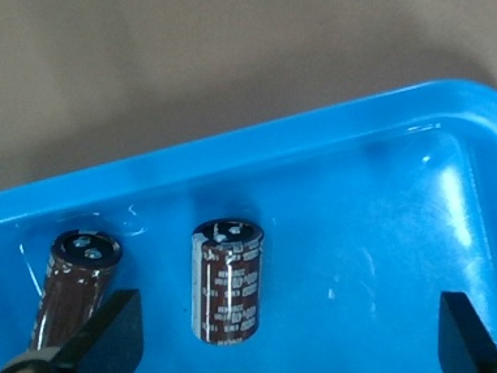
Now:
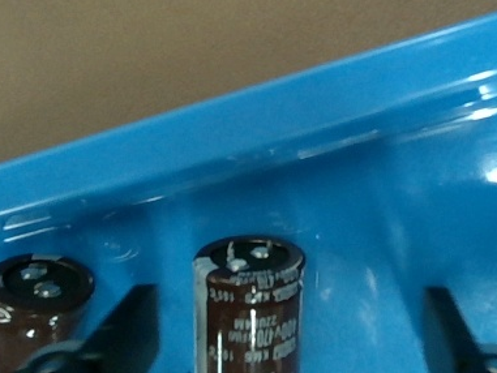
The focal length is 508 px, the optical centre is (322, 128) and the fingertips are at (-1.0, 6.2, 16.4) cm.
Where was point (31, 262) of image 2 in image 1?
[79, 235]
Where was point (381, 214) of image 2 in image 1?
[314, 205]
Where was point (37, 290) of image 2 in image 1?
[86, 253]
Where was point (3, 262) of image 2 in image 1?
[61, 235]
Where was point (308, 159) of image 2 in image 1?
[265, 171]
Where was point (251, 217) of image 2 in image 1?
[229, 205]
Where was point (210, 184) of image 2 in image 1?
[200, 186]
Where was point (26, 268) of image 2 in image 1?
[77, 239]
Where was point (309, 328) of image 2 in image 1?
[267, 275]
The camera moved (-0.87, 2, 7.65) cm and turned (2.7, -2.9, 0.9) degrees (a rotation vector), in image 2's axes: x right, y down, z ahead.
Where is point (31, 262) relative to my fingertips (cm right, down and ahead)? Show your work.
Same point in image 1: (79, 235)
Lens distortion: small
Without the rotation = (79, 235) rotated by (-2.7, 2.9, -0.9) degrees = (109, 261)
Shift in x = 109 - 31 = 78 px
Pixels from centre = 109 - 322 = -213 px
Depth = (focal length * move right - pixels from centre * move ahead) / shift = (508 * (-0.87) - (-213) * 7.65) / 78 = (-441.96 - (-1629.45)) / 78 = 1187.49 / 78 = 15.2 cm
Right of the camera = (x - centre x) * depth / focal length = (31 - 322) * 15.2 / 508 = -8.7 cm
Down from the camera = (y - centre y) * depth / focal length = (262 - 128) * 15.2 / 508 = 4.0 cm
From the fingertips = (right, down, depth) - fingertips = (-8.7, 4.0, 15.2) - (-1.0, 6.2, 16.4) = (-7.7, -2.2, -1.2) cm
If I closed now, would that point be between the fingertips? no
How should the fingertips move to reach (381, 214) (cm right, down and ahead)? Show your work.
Same point in image 1: (314, 205)
Lens distortion: small
Without the rotation = (314, 205) rotated by (-2.7, 2.9, -0.9) degrees = (341, 230)
Shift in x = 341 - 381 = -40 px
Pixels from centre = 341 - 322 = 19 px
Depth = (focal length * move right - pixels from centre * move ahead) / shift = (508 * (-0.87) - 19 * 7.65) / (-40) = (-441.96 - 145.35) / (-40) = -587.31 / (-40) = 14.7 cm
Right of the camera = (x - centre x) * depth / focal length = (381 - 322) * 14.7 / 508 = 1.7 cm
Down from the camera = (y - centre y) * depth / focal length = (214 - 128) * 14.7 / 508 = 2.5 cm
From the fingertips = (right, down, depth) - fingertips = (1.7, 2.5, 14.7) - (-1.0, 6.2, 16.4) = (2.7, -3.7, -1.7) cm
If I closed now, would that point be between the fingertips? no
